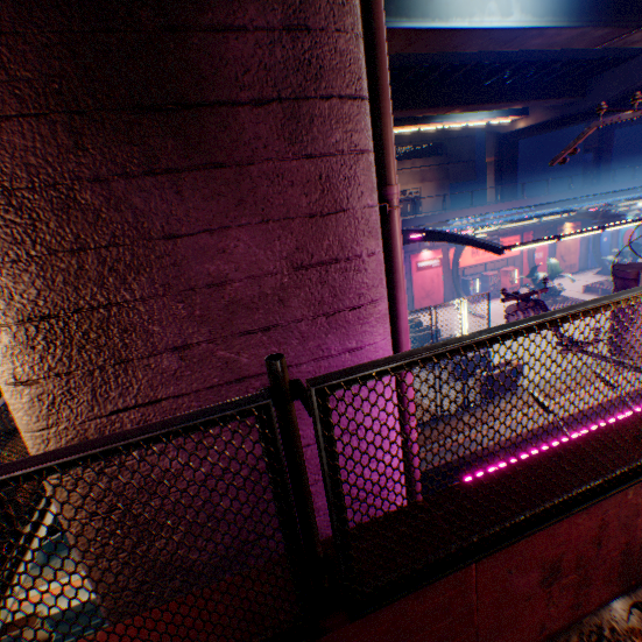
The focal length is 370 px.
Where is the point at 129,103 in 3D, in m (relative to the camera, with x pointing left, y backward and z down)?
(1.19, -2.38, -1.36)

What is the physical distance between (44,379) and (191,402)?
97cm

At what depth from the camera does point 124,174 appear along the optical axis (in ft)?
8.07

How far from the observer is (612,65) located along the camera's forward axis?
87.4 feet

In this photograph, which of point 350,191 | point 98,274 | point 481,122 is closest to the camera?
point 98,274

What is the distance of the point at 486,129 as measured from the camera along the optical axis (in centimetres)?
3770

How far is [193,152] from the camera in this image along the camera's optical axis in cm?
255

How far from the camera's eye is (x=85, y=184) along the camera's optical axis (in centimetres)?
241

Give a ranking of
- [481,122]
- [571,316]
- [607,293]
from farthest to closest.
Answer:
[481,122], [607,293], [571,316]

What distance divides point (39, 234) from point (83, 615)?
40.0ft

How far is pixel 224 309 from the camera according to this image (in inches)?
112

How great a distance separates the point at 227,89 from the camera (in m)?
2.52

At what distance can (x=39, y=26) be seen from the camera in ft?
7.12

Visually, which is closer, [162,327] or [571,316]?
[571,316]

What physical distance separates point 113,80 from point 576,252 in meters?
38.2

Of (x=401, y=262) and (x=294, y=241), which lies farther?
(x=401, y=262)

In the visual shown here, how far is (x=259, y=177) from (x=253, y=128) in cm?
32

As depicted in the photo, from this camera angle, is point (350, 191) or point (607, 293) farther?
point (607, 293)

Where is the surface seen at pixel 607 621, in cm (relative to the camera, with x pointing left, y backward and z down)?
(-188, -237, 197)

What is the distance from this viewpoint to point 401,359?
1403 millimetres

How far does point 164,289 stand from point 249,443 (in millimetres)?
1453

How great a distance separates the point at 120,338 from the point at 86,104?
149cm

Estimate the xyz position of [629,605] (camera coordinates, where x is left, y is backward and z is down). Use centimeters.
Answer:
(-209, -244, 192)
